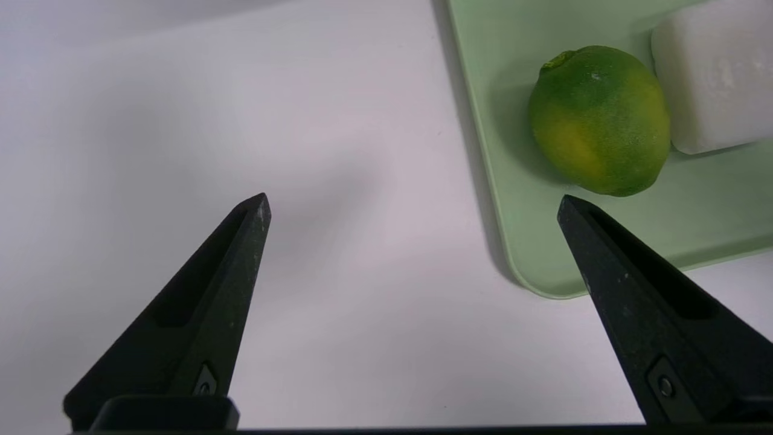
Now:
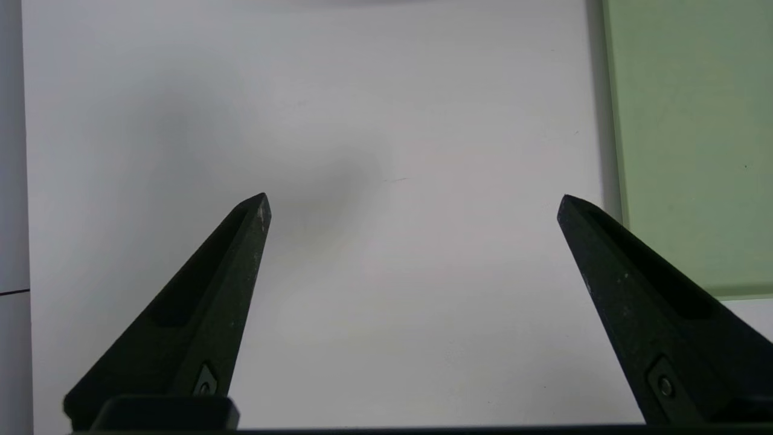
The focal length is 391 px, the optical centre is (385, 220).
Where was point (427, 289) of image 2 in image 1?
[307, 326]
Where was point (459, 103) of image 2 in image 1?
[311, 119]
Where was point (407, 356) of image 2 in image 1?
[298, 400]
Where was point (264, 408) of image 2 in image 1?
out of view
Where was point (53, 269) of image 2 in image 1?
out of view
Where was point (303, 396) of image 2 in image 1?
out of view
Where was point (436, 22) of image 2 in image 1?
[273, 32]
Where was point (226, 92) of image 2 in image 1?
[49, 144]
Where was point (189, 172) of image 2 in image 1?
[22, 241]
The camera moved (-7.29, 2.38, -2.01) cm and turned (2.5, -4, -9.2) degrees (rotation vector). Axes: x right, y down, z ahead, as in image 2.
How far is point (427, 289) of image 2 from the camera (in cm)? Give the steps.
Same point in image 1: (307, 326)
Lens distortion: small
With the camera's turn undone = (307, 326) rotated by (-2.5, 4, 9.2) degrees = (317, 331)
Shift in x = 317 − 427 = -110 px
Pixels from centre = 317 − 385 = -68 px
Depth = (focal length × move right − pixels from centre × move ahead) / shift = (391 × (-7.29) − (-68) × (-2.01)) / (-110) = (-2850.39 − 136.68) / (-110) = -2987.07 / (-110) = 27.2 cm
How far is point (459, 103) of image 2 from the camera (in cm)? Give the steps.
Same point in image 1: (311, 119)
Lens distortion: small
With the camera's turn undone = (311, 119) rotated by (-2.5, 4, 9.2) degrees = (355, 130)
Shift in x = 355 − 459 = -104 px
Pixels from centre = 355 − 385 = -30 px
Depth = (focal length × move right − pixels from centre × move ahead) / shift = (391 × (-7.29) − (-30) × (-2.01)) / (-104) = (-2850.39 − 60.3) / (-104) = -2910.69 / (-104) = 28.0 cm
